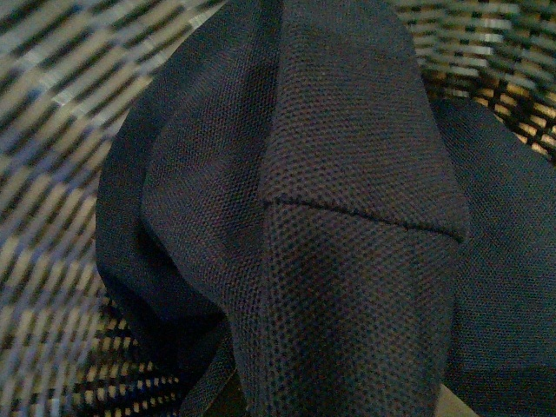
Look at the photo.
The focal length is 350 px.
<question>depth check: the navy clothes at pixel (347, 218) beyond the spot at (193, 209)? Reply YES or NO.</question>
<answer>NO</answer>
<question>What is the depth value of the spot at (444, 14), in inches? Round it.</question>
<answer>approx. 8 in</answer>
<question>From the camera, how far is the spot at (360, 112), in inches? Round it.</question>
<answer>approx. 3 in</answer>
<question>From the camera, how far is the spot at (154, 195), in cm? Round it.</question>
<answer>approx. 10 cm</answer>
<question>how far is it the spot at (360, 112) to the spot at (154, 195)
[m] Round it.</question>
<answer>approx. 0.06 m</answer>
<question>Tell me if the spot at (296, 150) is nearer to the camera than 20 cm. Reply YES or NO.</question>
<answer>YES</answer>
